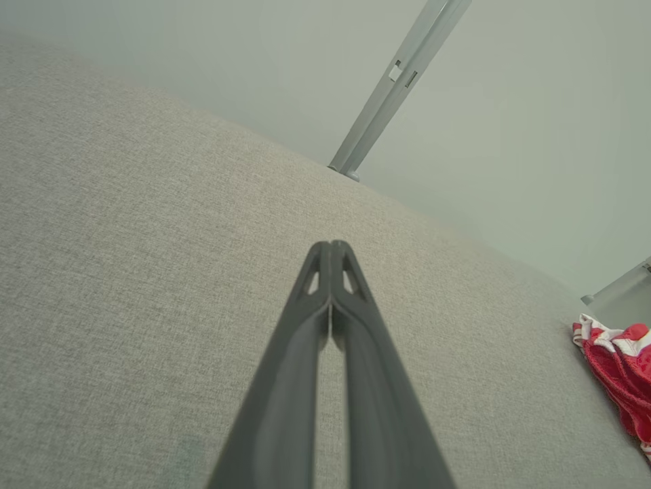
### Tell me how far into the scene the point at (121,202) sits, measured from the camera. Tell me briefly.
It's roughly 23.4 cm from the lens.

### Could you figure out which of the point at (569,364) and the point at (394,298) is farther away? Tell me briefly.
The point at (569,364).

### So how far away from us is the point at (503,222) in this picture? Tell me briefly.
I'd estimate 91.5 cm.

